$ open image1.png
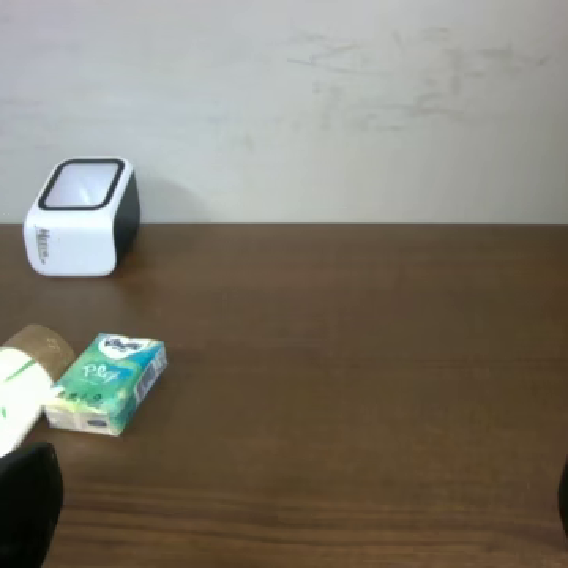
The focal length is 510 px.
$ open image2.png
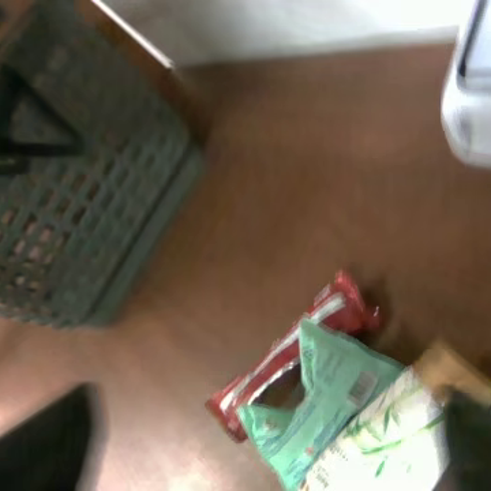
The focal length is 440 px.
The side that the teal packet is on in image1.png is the left.
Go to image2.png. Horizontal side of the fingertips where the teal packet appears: right
